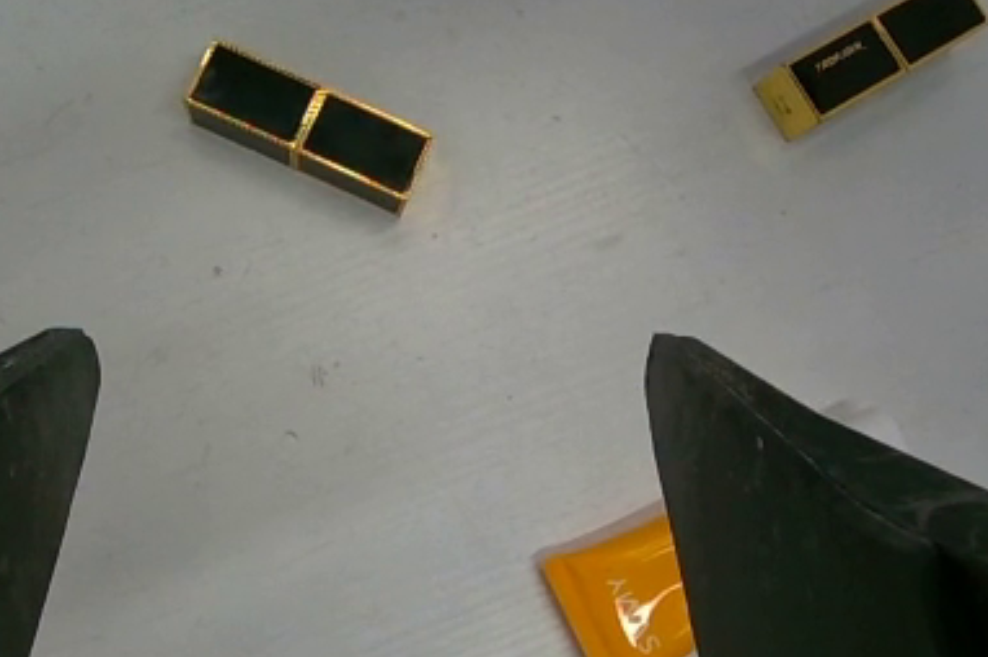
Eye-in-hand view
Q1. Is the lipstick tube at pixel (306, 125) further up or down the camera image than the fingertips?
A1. The lipstick tube at pixel (306, 125) is further up in the camera image.

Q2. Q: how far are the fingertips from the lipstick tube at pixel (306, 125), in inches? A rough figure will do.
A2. 7 in, roughly.

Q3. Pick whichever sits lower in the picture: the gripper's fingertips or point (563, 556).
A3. Point (563, 556) is lower in the picture.

